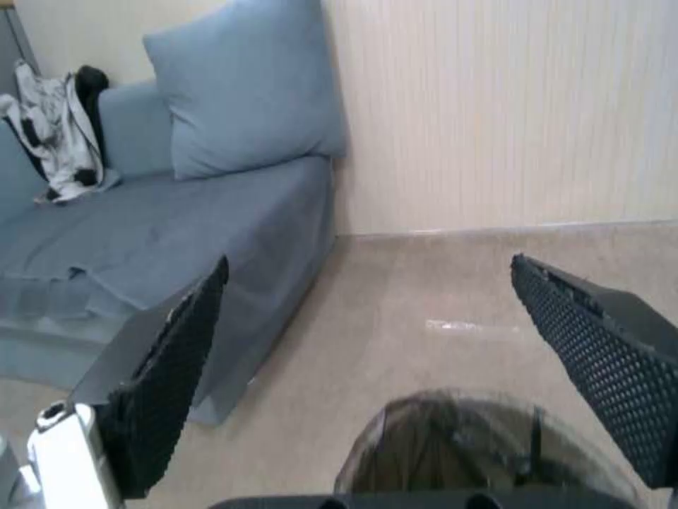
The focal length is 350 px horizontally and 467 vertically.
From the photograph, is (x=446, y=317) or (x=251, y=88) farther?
(x=251, y=88)

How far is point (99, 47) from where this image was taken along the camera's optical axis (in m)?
1.473

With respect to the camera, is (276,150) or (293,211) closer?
(293,211)

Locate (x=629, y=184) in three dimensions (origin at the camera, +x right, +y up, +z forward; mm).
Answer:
(934, 177, 1100)

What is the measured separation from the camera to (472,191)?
1258mm

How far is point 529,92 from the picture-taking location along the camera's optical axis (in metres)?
1.085

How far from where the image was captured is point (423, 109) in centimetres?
120.0

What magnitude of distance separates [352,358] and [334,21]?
84.3 centimetres

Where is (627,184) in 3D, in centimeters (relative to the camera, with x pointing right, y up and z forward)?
(92.9, 17.8, 110.2)

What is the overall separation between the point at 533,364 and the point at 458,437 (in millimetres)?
476

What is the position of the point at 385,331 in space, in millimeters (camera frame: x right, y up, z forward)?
(130, -154, 968)

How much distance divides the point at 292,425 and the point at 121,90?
128.9 cm

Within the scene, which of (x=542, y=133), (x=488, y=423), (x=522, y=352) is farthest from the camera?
(x=542, y=133)

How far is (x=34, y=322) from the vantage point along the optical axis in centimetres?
86.5

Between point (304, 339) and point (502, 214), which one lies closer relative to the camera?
point (304, 339)

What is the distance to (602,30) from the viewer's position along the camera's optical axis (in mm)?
975

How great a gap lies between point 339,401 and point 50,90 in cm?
165.5

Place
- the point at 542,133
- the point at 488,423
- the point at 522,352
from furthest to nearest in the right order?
1. the point at 542,133
2. the point at 522,352
3. the point at 488,423

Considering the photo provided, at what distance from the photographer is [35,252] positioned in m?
0.961

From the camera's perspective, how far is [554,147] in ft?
3.687

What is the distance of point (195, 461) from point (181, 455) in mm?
44

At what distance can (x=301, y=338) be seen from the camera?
39.82 inches

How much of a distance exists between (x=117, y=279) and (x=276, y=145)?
0.637 metres
